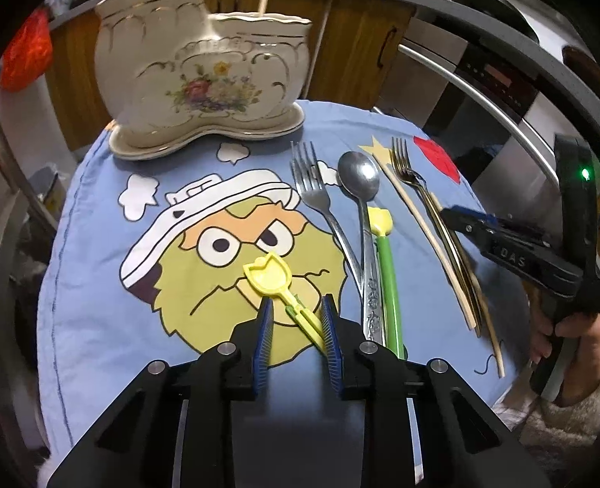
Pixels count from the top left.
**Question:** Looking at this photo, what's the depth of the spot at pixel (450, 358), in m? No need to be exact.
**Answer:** 0.13m.

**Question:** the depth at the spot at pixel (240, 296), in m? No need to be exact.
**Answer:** 0.13m.

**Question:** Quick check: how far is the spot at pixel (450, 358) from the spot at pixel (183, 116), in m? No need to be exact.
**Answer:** 0.26m.

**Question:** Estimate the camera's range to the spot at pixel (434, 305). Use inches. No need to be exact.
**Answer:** 6in.

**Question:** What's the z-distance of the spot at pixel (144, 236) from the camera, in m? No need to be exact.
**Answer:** 0.13m.

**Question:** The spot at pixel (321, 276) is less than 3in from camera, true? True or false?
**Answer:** False.

